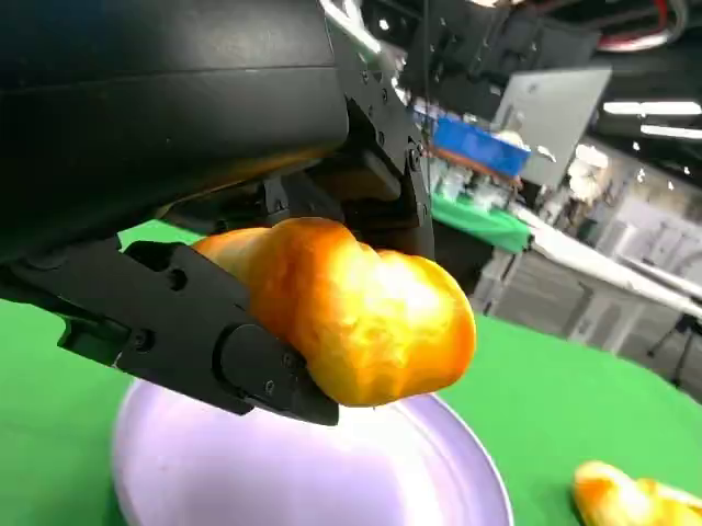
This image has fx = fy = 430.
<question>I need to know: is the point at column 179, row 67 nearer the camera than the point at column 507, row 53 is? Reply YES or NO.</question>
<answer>YES</answer>
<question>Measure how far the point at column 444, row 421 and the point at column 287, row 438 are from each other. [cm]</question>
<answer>around 10.0 centimeters</answer>
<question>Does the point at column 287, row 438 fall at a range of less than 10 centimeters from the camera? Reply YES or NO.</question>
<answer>NO</answer>
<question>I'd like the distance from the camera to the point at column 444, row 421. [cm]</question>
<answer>around 27.2 centimeters</answer>
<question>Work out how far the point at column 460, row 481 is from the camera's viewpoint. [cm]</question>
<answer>around 24.2 centimeters</answer>
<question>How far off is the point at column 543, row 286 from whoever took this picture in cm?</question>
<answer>around 282.2 centimeters</answer>
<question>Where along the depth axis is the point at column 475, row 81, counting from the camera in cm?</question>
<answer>around 226.3 centimeters</answer>
